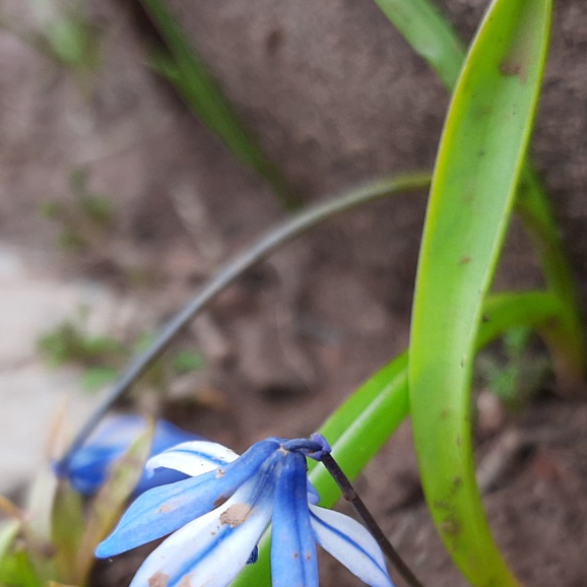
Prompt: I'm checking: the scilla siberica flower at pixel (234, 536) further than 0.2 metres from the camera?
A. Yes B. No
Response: B

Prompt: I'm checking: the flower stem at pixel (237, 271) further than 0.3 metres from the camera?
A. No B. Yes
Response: A

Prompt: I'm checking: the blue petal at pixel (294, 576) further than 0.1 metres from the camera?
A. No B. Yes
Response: A

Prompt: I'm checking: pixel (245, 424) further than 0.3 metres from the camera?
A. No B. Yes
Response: A

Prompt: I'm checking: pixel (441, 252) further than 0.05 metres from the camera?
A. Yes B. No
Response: A

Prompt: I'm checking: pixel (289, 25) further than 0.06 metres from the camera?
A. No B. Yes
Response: B

